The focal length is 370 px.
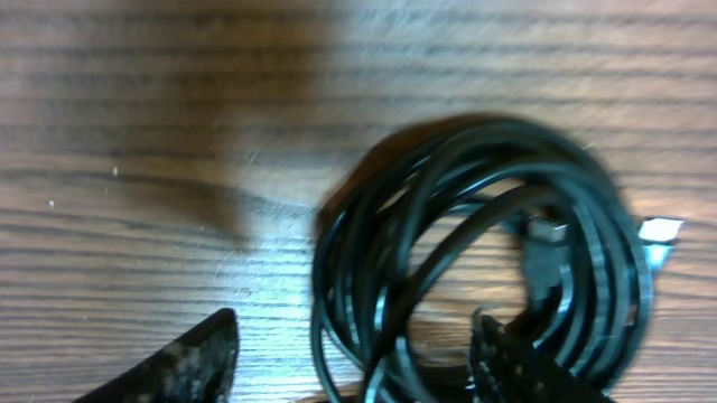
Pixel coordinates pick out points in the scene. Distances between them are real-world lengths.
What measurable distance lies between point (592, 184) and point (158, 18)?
0.394ft

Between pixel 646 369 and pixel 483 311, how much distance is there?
0.10 metres

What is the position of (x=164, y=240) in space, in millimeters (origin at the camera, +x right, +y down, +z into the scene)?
(-57, 11, 106)

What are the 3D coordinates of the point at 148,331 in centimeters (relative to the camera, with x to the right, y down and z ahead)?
(-7.0, 4.3, 11.9)

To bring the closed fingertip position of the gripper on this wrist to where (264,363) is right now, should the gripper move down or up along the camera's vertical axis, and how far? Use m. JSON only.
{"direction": "down", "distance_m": 0.025}

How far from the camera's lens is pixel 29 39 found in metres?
0.08

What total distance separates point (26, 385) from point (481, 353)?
0.483 feet

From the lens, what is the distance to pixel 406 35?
9.2 centimetres

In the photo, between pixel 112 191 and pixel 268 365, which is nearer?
pixel 112 191

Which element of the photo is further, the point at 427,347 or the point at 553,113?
the point at 427,347

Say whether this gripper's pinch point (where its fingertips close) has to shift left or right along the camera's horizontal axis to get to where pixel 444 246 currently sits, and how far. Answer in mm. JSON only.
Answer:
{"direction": "right", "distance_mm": 23}

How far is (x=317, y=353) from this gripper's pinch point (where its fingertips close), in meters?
0.04

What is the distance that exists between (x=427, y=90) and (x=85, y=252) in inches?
4.24

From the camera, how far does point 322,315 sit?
0.378 feet

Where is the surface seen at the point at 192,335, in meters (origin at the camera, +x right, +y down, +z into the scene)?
(-0.035, 0.028, 0.076)

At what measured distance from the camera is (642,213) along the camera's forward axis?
12.8 cm

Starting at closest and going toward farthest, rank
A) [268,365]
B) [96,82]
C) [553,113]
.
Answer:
[96,82] < [553,113] < [268,365]

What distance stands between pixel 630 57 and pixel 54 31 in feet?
0.49

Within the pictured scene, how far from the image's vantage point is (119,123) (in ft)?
0.30

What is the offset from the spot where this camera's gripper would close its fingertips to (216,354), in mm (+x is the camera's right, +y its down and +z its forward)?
(-31, 0, -14)

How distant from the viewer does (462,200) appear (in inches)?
4.04

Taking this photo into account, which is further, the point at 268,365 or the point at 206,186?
the point at 268,365

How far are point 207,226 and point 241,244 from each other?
0.036 feet

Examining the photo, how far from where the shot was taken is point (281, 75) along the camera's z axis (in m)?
0.09

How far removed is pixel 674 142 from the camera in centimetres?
11.8

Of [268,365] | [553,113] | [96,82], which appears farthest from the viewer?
[268,365]

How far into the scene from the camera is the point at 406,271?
0.09 meters
